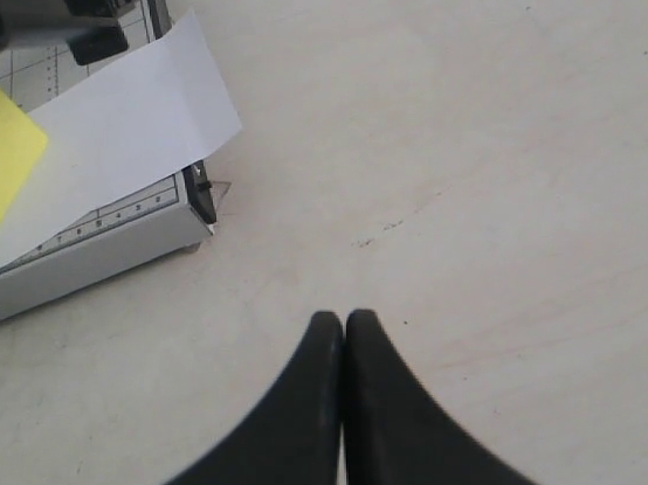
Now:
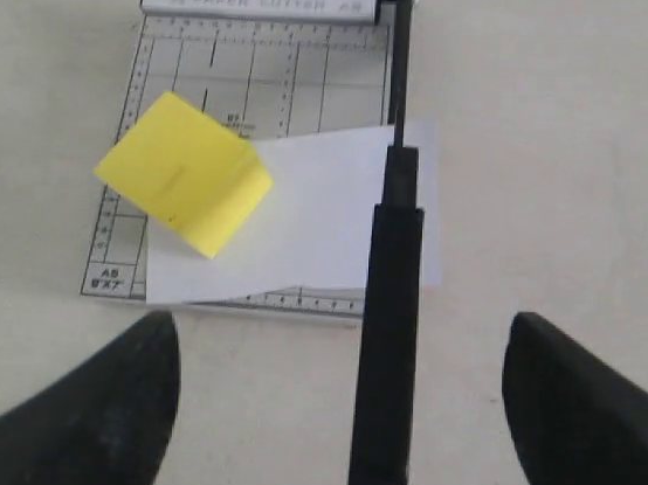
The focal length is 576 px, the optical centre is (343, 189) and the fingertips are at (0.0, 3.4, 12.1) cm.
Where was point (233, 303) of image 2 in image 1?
[23, 260]
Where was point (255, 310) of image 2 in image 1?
[49, 256]
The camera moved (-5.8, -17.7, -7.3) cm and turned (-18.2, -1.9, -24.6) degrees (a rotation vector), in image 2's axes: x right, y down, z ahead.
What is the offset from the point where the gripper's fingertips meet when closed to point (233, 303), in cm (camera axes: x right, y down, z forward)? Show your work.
Same point in image 1: (23, 260)
Lens distortion: small
Corrected for the turn = (23, 260) rotated by (18.2, 1.9, 24.6) degrees = (71, -61)
Disparity in y = -61 − 303 = -364 px
Pixels from centre = -61 − 189 = -250 px
Depth = (focal length × move down − pixels from centre × move ahead) ÷ disparity = (576 × (-17.7) − (-250) × (-7.3)) ÷ (-364) = (-10195.2 − 1825) ÷ (-364) = -12020.2 ÷ (-364) = 33.0 cm
Right of the camera = (x − centre x) × depth ÷ focal length = (233 − 343) × 33.0 ÷ 576 = -6.3 cm
Down from the camera = (y − centre y) × depth ÷ focal length = (303 − 189) × 33.0 ÷ 576 = 6.5 cm
Offset = (right, down, depth) − fingertips = (-6.3, 6.5, 33.0) − (0.0, 3.4, 12.1) = (-6.3, 3.1, 20.9) cm
Would the fingertips close on that exact spot? no
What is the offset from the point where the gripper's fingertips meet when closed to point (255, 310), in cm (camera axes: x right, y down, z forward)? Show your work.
Same point in image 1: (49, 256)
Lens distortion: small
Corrected for the turn = (49, 256) rotated by (18.2, 1.9, 24.6) degrees = (97, -53)
Disparity in y = -53 − 310 = -363 px
Pixels from centre = -53 − 189 = -242 px
Depth = (focal length × move down − pixels from centre × move ahead) ÷ disparity = (576 × (-17.7) − (-242) × (-7.3)) ÷ (-363) = (-10195.2 − 1766.6) ÷ (-363) = -11961.8 ÷ (-363) = 33.0 cm
Right of the camera = (x − centre x) × depth ÷ focal length = (255 − 343) × 33.0 ÷ 576 = -5.0 cm
Down from the camera = (y − centre y) × depth ÷ focal length = (310 − 189) × 33.0 ÷ 576 = 6.9 cm
Offset = (right, down, depth) − fingertips = (-5.0, 6.9, 33.0) − (0.0, 3.4, 12.1) = (-5.0, 3.5, 20.9) cm
Would the fingertips close on that exact spot? no
